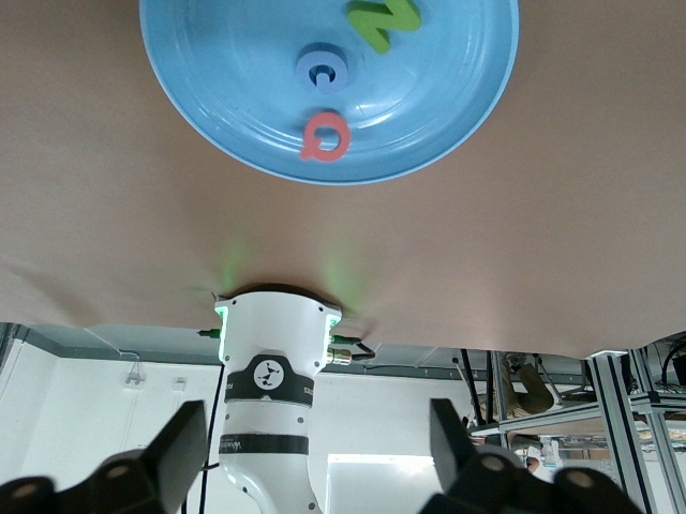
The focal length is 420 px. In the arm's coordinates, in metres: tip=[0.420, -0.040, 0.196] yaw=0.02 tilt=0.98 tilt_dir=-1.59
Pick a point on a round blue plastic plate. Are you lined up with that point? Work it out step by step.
Round blue plastic plate: at (225, 56)
Where the gripper would land, going straight down: (341, 82)
Offset right in the picture: about -0.068 m
Offset up in the picture: about 0.014 m
Picture right, in the arm's axes = (cos(yaw), sin(yaw)) = (cos(0.02), sin(0.02)) = (1.000, 0.020)
Picture up, in the arm's axes = (-sin(yaw), cos(yaw)) = (-0.020, 1.000)
Move = offset right * picture right + offset up * picture up = -0.068 * (1.000, 0.020) + 0.014 * (-0.020, 1.000) = (-0.068, 0.013) m
Goal = tip + move = (0.420, -0.040) + (-0.068, 0.013) = (0.352, -0.027) m
Distance to move = sqrt((-0.068)^2 + 0.013^2) = 0.069 m
Lined up (within 0.02 m)? 0.069 >= 0.02, so no
